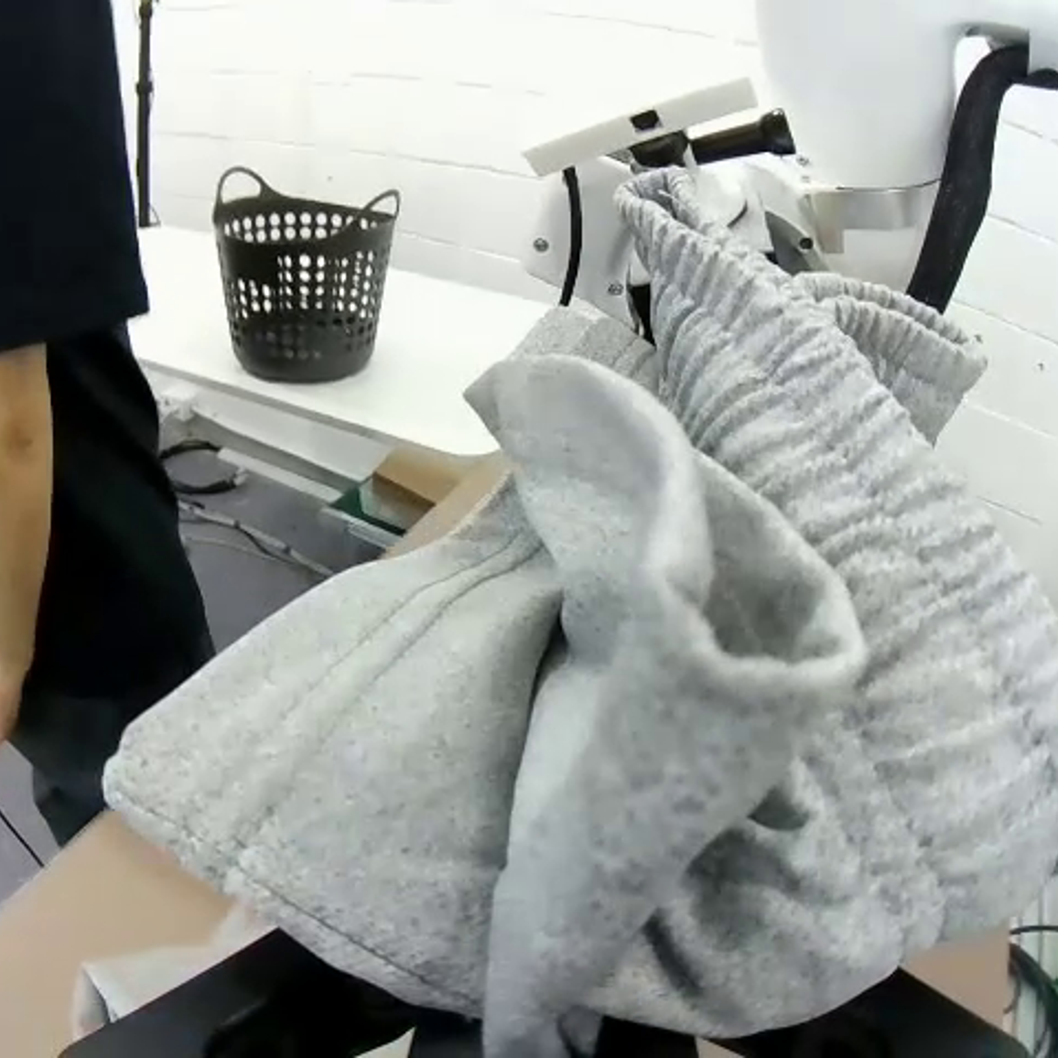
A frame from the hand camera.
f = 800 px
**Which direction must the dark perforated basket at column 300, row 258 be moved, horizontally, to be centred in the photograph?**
Right.

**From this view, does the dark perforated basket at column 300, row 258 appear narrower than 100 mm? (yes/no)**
No.

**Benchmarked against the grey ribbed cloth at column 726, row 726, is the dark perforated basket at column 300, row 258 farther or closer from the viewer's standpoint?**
Farther.

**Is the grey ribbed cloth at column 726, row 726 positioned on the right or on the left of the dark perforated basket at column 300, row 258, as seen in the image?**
Right.

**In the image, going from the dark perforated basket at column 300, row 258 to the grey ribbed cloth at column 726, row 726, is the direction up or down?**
Down.

